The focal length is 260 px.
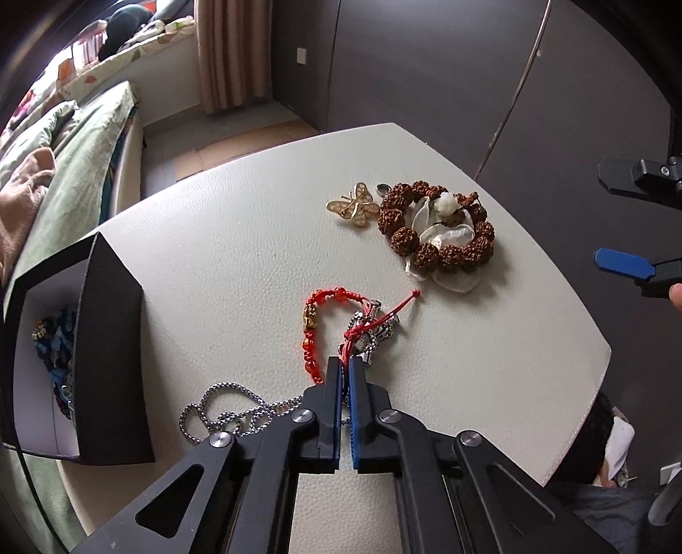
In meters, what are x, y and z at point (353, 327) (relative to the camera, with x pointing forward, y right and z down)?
(0.141, 0.006, 0.016)

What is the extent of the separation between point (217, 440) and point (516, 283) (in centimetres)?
21.0

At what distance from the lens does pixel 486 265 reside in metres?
0.177

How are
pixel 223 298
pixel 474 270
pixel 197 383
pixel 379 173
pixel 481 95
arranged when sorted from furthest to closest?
pixel 481 95, pixel 379 173, pixel 474 270, pixel 223 298, pixel 197 383

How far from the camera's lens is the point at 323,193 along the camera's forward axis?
196mm

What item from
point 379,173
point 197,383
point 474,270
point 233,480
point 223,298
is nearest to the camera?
point 233,480

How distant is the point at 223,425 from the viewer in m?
0.111

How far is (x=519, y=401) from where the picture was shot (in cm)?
12.9

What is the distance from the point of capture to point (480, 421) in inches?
4.86

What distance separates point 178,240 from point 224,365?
0.103 meters

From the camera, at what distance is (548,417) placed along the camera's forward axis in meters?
0.122

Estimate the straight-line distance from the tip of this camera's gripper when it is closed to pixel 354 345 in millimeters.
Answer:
12

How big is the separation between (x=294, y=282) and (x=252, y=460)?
110 mm

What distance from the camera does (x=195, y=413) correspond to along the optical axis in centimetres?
11.2

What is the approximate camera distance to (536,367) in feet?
0.460

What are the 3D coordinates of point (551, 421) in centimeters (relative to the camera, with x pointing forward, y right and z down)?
(12.0, 14.1, 8.4)

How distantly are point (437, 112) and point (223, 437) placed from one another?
29.75 inches

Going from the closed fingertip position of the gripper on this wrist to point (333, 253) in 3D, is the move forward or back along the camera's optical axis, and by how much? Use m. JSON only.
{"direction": "forward", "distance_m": 0.038}

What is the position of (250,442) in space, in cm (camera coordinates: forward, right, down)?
(6.6, -2.8, 4.4)

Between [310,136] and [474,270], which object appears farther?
[310,136]

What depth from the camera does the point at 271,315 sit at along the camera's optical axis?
5.68 inches

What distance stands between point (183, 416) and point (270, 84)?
1769mm

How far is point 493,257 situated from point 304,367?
0.162m

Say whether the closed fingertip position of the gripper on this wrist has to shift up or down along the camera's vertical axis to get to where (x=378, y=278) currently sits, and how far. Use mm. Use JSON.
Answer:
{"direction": "up", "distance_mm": 46}

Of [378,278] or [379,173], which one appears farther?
[379,173]

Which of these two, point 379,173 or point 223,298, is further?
point 379,173

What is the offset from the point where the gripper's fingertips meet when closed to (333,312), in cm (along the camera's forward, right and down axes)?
(1.9, -0.5, -2.6)
